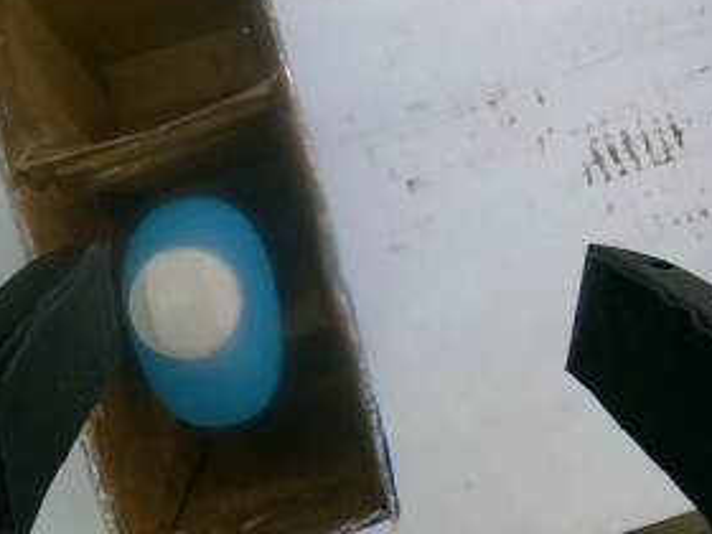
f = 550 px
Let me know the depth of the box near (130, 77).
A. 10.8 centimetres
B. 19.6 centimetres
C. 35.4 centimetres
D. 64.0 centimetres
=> C
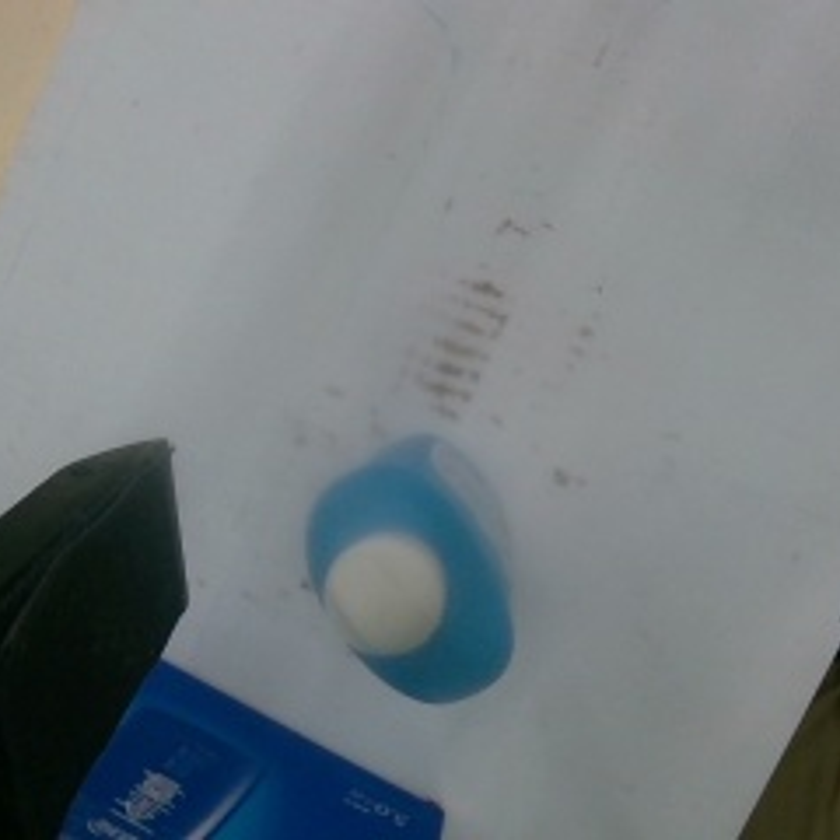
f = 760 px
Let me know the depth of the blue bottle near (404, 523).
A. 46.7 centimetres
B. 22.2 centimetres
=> B
